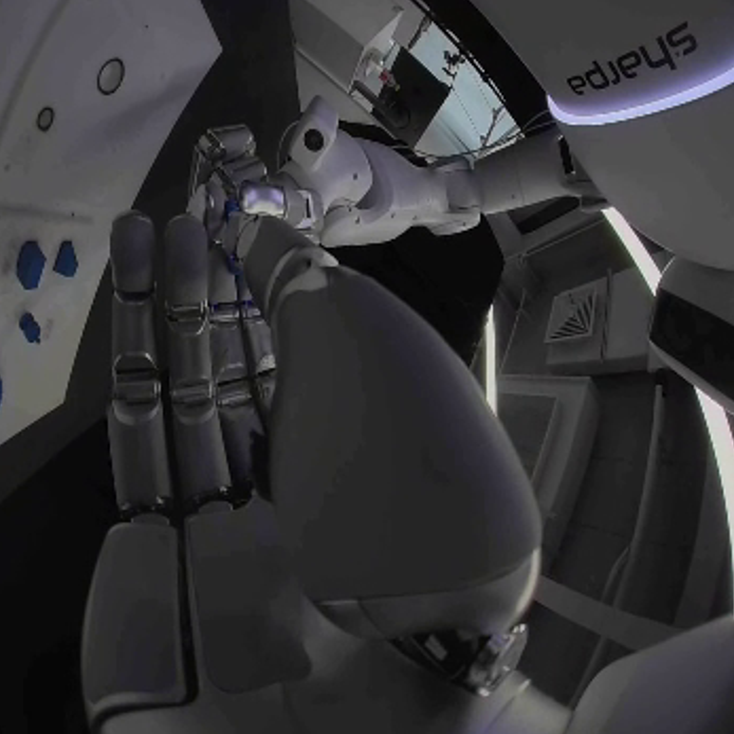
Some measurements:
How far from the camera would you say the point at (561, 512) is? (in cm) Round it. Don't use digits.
one hundred sixty-three centimetres
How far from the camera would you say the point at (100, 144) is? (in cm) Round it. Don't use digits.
eleven centimetres
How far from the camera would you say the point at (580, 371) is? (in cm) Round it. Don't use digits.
two hundred four centimetres
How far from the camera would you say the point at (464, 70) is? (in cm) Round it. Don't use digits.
one hundred ninety-eight centimetres
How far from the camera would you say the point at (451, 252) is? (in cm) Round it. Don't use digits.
one hundred twenty-eight centimetres
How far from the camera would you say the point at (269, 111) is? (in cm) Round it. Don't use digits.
thirty-four centimetres
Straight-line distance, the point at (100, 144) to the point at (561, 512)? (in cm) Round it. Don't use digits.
two hundred thirty-three centimetres
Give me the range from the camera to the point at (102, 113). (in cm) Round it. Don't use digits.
ten centimetres
